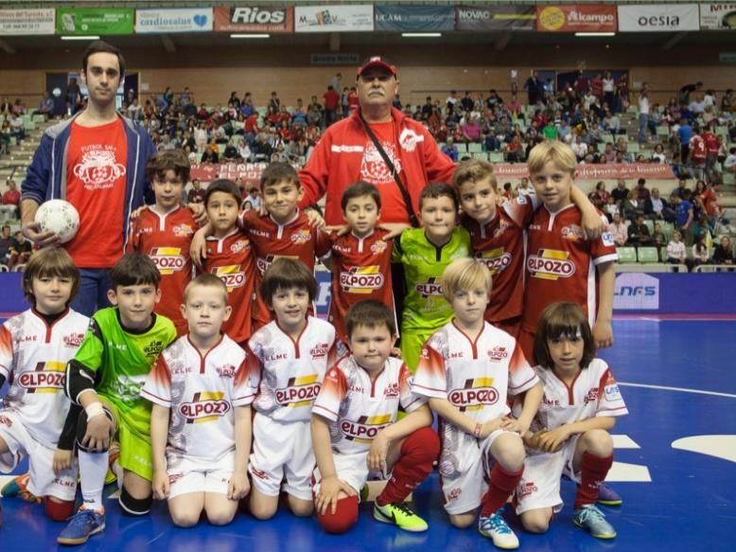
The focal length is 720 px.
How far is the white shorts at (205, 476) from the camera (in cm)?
368.9
